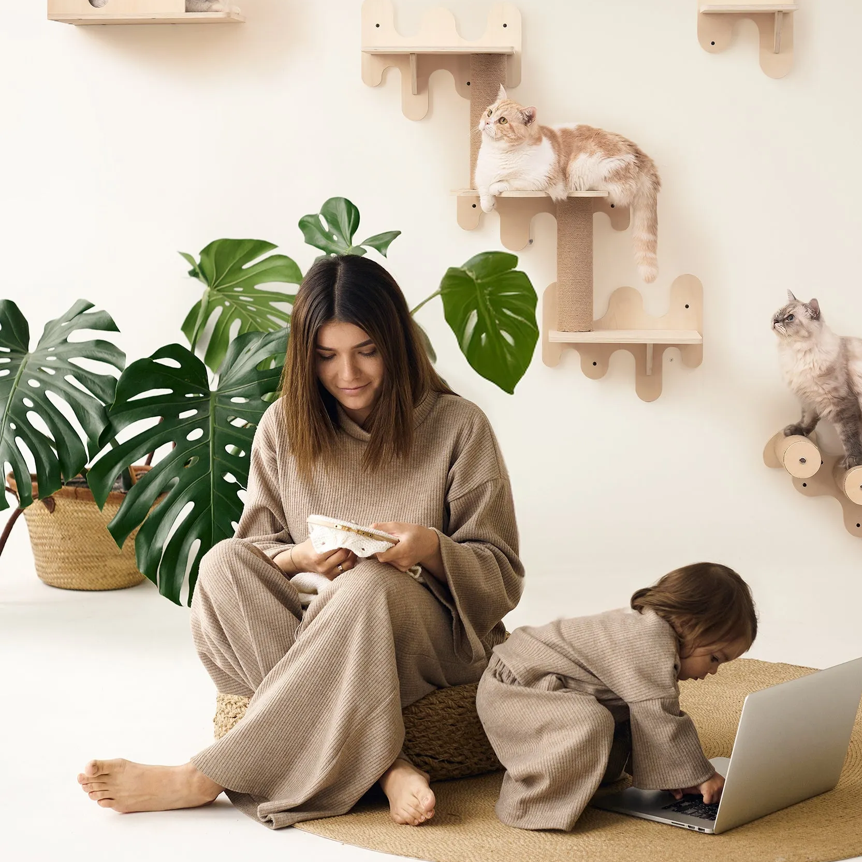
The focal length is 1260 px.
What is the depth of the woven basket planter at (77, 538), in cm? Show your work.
Endpoints: (28, 530), (136, 530)
True size ≈ 27.6 cm
Size in the image = 136 - 28 = 108 px
Distance from the camera = focal length * true size / size in the image = 1260 * 27.6 / 108 = 322.0 cm
